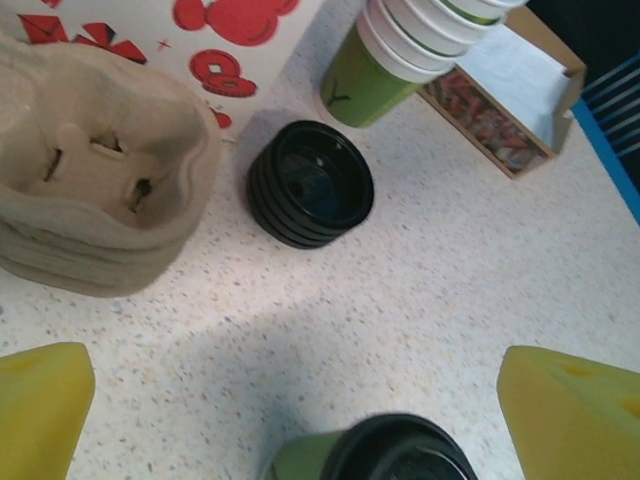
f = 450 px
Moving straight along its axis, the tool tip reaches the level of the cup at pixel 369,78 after 29.6 cm.
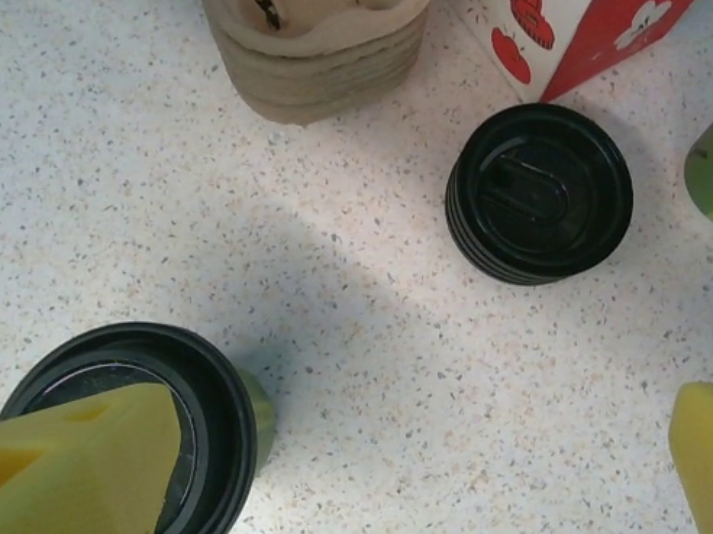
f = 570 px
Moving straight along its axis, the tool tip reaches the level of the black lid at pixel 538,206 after 19.5 cm.
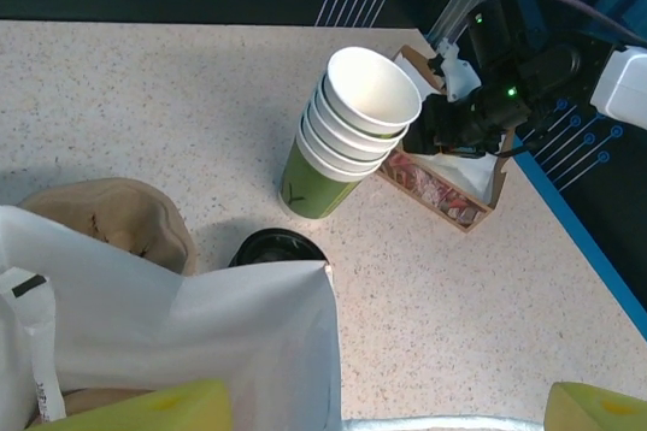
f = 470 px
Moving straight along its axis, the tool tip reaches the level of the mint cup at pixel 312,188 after 35.6 cm.
